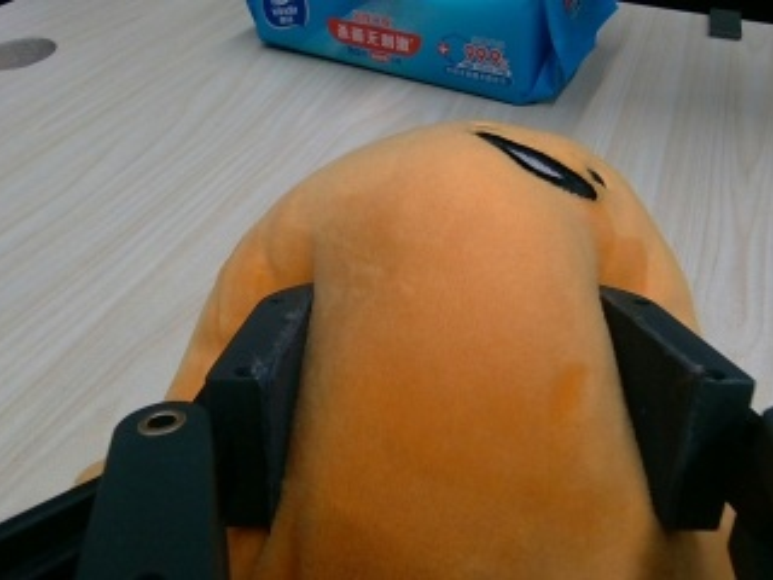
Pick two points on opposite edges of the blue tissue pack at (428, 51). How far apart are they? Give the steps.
Physical span ≈ 17.8 cm
Edge pixels: (298, 51), (588, 51)
Span in pixels = 588 - 298 = 290 px
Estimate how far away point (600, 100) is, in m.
0.30
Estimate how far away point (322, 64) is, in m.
0.33
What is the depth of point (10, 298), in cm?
20.5
